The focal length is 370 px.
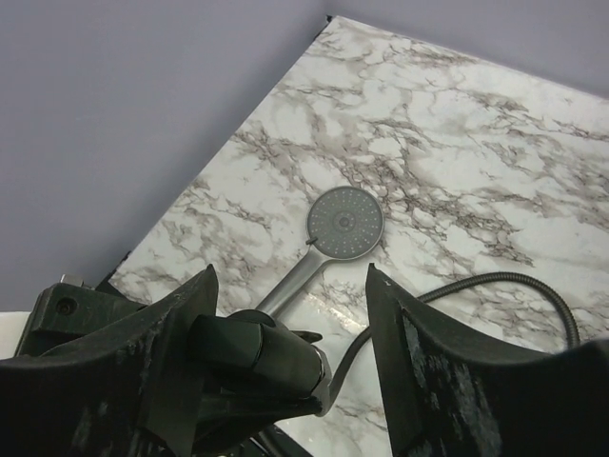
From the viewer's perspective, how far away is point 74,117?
48.9cm

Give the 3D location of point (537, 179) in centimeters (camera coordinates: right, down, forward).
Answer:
(35.7, -7.9, 57.4)

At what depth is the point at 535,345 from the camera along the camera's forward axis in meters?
0.48

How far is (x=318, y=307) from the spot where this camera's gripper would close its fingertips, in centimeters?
41.2

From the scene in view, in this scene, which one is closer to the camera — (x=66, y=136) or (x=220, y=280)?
(x=66, y=136)

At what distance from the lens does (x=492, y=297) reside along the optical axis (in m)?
0.52

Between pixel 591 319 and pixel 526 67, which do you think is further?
pixel 526 67

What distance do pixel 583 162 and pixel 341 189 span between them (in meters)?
0.38

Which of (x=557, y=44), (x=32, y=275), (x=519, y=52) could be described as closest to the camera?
(x=32, y=275)

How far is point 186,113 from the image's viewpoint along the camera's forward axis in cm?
64.3

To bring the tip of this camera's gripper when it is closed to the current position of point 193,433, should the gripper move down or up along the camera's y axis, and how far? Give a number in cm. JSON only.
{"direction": "down", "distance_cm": 4.4}

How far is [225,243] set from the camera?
618 millimetres

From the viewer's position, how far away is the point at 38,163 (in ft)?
1.57

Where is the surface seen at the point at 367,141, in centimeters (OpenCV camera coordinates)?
(10.6, -15.6, 65.4)

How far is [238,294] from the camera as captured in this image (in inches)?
22.78

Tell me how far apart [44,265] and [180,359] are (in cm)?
57.6

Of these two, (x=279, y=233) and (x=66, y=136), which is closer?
(x=66, y=136)

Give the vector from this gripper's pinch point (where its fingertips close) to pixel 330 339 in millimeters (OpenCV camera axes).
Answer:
(39, 134, 378)

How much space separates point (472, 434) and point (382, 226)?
0.50 metres

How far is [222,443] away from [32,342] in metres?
0.10

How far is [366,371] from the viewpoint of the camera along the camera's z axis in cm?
50.3

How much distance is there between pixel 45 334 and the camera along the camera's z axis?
0.16 meters

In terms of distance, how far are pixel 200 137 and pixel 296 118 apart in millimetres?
183

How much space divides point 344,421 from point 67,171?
1.664 ft

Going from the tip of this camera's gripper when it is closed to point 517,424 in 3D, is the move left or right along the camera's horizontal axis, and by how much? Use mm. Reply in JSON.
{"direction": "right", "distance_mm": 34}

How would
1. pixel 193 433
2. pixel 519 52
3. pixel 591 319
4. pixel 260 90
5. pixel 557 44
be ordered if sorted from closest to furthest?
pixel 193 433 < pixel 591 319 < pixel 557 44 < pixel 519 52 < pixel 260 90

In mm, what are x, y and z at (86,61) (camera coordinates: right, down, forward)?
(-280, -214, 467)
